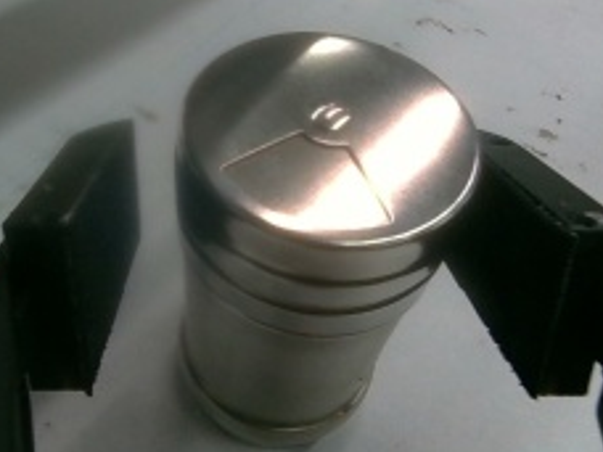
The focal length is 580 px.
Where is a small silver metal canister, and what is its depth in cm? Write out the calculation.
Position in the image: (329, 151)
Edges: (186, 240), (427, 240)
Size in the image = 427 - 186 = 241 px
Real size: about 2.7 cm
Distance from the camera = focal length * real size / size in the image = 580 * 2.7 / 241 = 6.5 cm
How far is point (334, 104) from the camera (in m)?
0.08
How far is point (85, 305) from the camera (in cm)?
7.6
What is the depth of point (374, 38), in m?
0.22
